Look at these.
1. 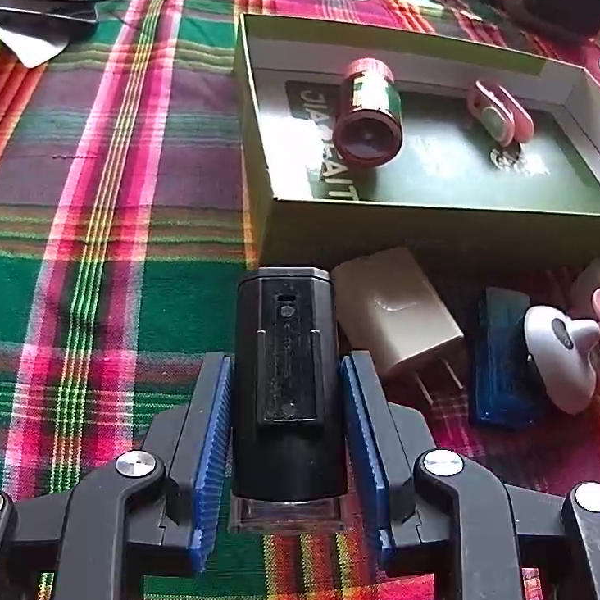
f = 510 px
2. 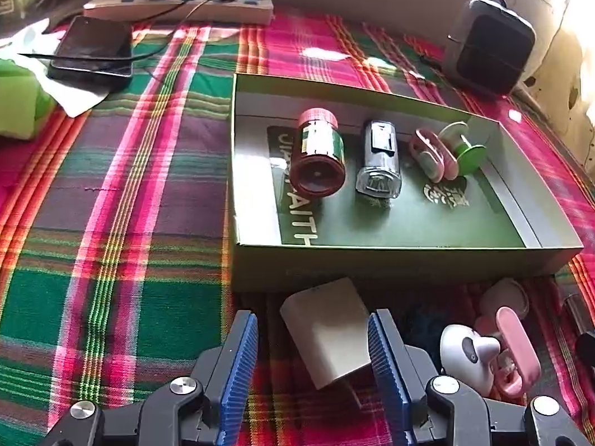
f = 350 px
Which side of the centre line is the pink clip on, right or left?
Right.
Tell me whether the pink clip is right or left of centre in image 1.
Right.
